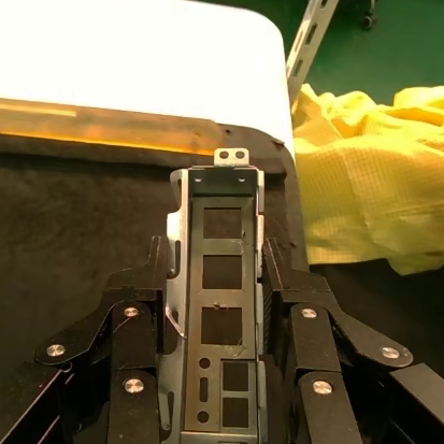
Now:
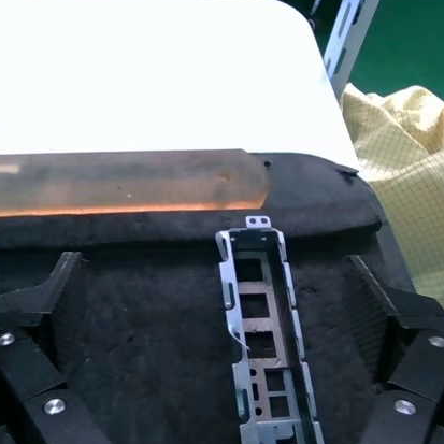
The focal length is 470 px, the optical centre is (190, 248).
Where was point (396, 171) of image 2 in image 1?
[315, 148]
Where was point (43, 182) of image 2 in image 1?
[88, 124]
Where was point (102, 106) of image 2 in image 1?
[127, 80]
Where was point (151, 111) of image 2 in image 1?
[159, 87]
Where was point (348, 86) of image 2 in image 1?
[305, 86]
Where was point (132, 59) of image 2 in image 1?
[151, 49]
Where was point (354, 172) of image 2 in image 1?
[282, 143]
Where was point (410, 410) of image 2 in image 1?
on the gripper
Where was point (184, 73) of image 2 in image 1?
[185, 63]
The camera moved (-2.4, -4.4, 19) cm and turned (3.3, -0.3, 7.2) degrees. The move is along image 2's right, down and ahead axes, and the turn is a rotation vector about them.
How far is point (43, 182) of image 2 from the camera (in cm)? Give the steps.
Same point in image 1: (88, 124)
Lens distortion: small
Corrected for the turn = (88, 124) rotated by (-3.3, 0.3, -7.2) degrees = (79, 166)
Shift in x = 79 − 43 = 36 px
Pixels from centre = 79 − 190 = -111 px
Depth = (focal length × move right − pixels from centre × move ahead) / shift = (470 × (-2.4) − (-111) × 19) / 36 = (-1128 − (-2109)) / 36 = 981 / 36 = 27.2 cm
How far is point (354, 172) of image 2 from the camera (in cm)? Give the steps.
Same point in image 1: (282, 143)
Lens distortion: small
Corrected for the turn = (282, 143) rotated by (-3.3, 0.3, -7.2) degrees = (271, 160)
Shift in x = 271 − 354 = -83 px
Pixels from centre = 271 − 190 = 81 px
Depth = (focal length × move right − pixels from centre × move ahead) / shift = (470 × (-2.4) − 81 × 19) / (-83) = (-1128 − 1539) / (-83) = -2667 / (-83) = 32.1 cm
